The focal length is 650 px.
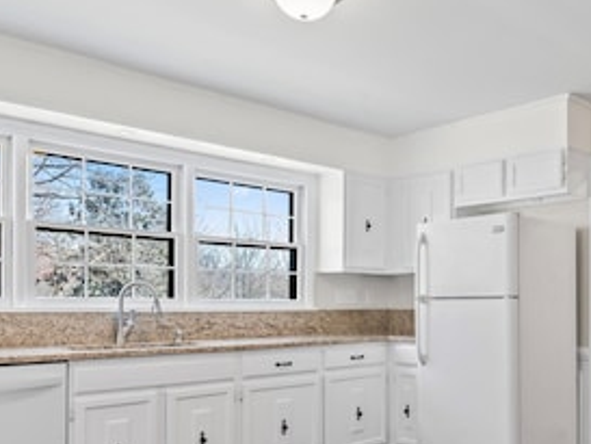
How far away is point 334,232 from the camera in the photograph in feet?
16.6

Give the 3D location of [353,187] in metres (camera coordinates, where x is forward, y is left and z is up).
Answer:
(5.08, -0.47, 0.25)

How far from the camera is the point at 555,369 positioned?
150 inches

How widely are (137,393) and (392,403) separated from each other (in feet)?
6.23

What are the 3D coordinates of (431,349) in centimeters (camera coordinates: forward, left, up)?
(407, -88, -83)

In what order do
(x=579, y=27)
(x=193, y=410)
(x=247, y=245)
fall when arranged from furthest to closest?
(x=247, y=245) > (x=193, y=410) > (x=579, y=27)

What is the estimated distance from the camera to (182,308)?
4.47m

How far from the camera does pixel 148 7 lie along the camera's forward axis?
3257 mm

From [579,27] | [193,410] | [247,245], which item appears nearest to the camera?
[579,27]

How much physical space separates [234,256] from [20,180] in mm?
1423

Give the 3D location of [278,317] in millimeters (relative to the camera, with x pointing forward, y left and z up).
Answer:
(4848, 102, -710)

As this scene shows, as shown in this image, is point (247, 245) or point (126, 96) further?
point (247, 245)

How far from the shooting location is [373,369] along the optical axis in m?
4.62

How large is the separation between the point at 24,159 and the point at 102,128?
44 cm

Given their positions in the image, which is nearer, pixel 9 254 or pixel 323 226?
pixel 9 254

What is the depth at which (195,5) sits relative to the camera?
320cm

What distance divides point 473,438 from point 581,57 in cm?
229

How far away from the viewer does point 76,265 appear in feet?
13.6

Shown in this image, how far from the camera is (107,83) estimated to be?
158 inches

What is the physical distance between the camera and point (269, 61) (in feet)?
12.6

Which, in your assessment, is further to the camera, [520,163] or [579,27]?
[520,163]

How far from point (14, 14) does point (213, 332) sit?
83.5 inches

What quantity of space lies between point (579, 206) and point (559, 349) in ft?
3.21
